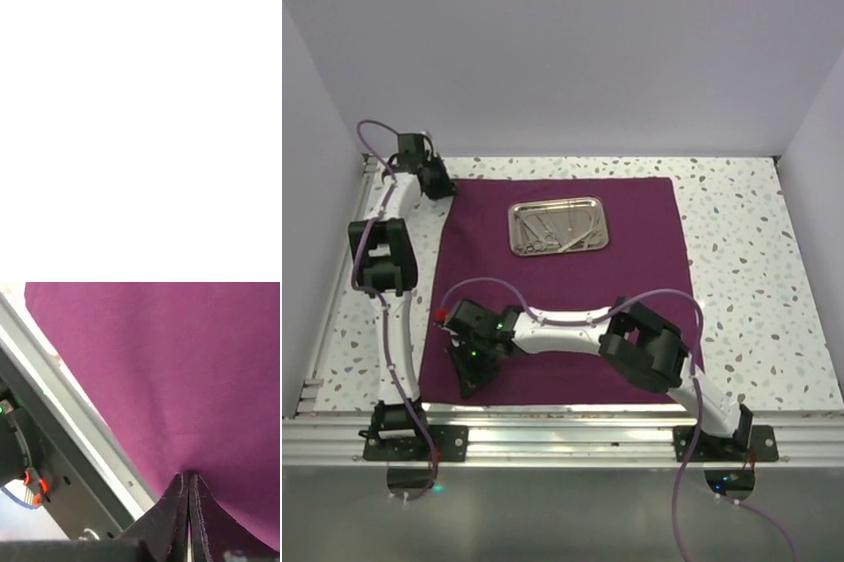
1. Between the spot at <191, 500> and the metal rail located at <53, 407>, how far is it?
[A] 16.8 cm [B] 40.4 cm [C] 10.8 cm [D] 26.0 cm
[C]
2. Please tell me the depth of the metal rail located at <53, 407> as seen from the camera.
[A] 37.8 cm [B] 19.2 cm [C] 9.7 cm [D] 74.7 cm
[B]
3. Are the camera and the spot at <252, 298> separated by more than 12 cm?
[A] No [B] Yes
[A]
4. Give me the range from the camera to the spot at <269, 296>.
[A] 26.0 cm [B] 8.8 cm [C] 15.2 cm [D] 44.6 cm
[B]
5. The spot at <248, 324> or the spot at <6, 433>: which one is nearer the camera?
[A] the spot at <6, 433> [B] the spot at <248, 324>
[B]
